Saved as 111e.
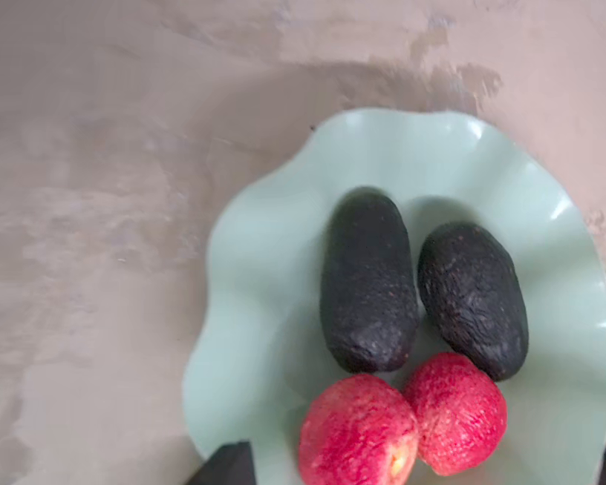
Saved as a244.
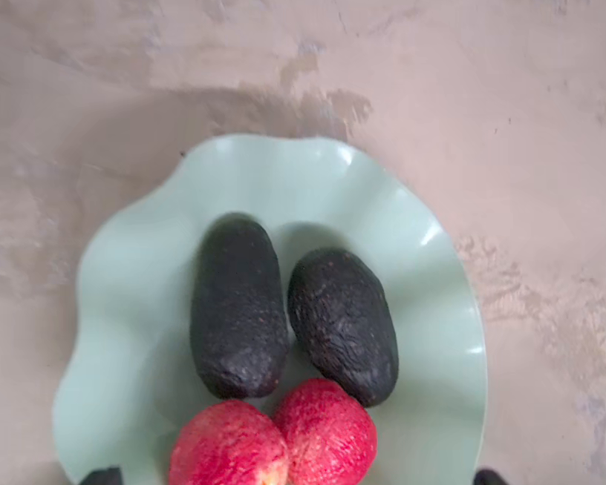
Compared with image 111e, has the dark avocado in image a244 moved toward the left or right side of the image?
Left.
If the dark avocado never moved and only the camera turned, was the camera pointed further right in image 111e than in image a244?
No.
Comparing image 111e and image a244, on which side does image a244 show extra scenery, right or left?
Right.
